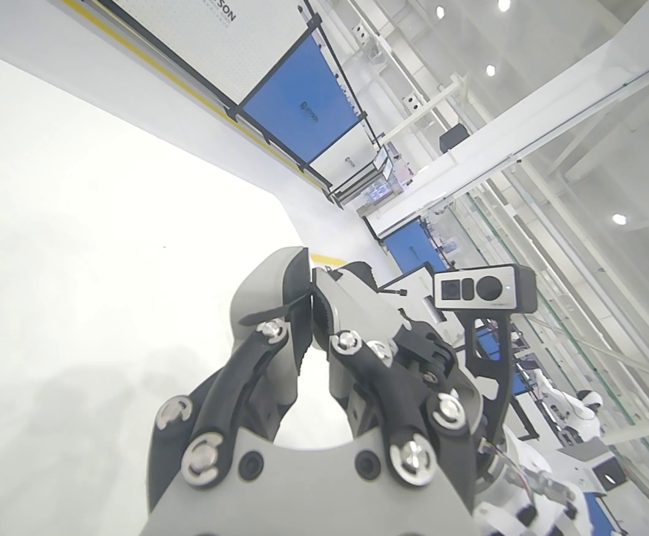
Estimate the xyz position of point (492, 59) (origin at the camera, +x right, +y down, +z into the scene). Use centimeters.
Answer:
(197.2, -250.1, 329.4)

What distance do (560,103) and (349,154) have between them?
1688mm

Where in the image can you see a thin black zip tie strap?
[285, 309]

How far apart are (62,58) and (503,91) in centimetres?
423.5

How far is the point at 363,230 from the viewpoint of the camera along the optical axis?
331.4 cm

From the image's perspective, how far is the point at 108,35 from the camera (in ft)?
3.623

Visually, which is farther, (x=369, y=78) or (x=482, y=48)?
(x=369, y=78)

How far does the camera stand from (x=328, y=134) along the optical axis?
2.210 meters

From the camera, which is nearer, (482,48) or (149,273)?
(149,273)

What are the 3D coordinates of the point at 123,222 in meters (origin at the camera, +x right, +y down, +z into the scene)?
(-0.221, -0.051, 0.280)

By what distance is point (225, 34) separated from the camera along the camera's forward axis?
53.49 inches

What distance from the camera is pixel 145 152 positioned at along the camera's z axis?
352 millimetres

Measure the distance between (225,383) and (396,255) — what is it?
140.52 inches

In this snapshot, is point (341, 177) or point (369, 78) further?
point (369, 78)

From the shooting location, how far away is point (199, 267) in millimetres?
351

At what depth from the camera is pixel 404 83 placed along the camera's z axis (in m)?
3.820

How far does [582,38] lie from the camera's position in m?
2.487

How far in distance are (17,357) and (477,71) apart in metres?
4.737
